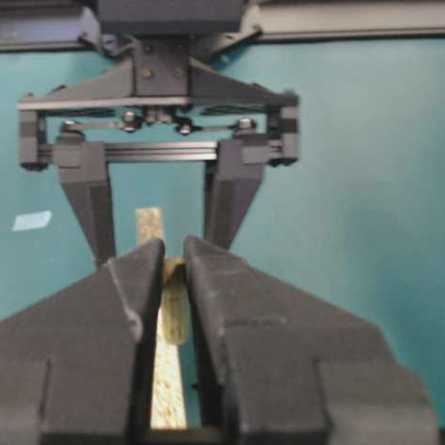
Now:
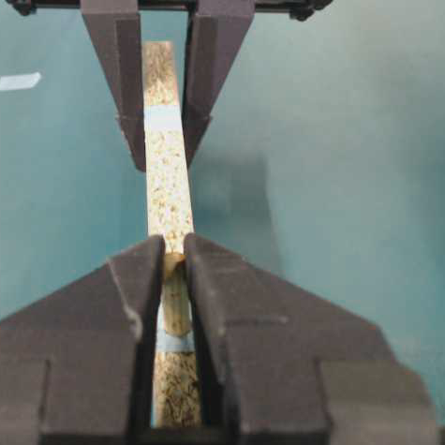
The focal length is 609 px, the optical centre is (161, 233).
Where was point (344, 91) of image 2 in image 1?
hidden
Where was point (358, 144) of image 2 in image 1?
hidden
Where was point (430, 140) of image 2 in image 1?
hidden
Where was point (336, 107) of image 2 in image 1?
hidden
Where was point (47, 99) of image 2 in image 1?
hidden
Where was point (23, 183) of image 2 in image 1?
hidden
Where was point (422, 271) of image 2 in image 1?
out of view
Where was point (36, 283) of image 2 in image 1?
out of view
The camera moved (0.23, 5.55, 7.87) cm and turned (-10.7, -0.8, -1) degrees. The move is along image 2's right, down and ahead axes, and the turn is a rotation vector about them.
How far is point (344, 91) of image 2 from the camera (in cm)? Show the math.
Same point in image 1: hidden, so can't triangulate
Depth by eye ≈ 28.3 cm
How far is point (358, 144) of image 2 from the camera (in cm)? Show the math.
Same point in image 1: hidden, so can't triangulate
Depth by eye ≈ 25.8 cm
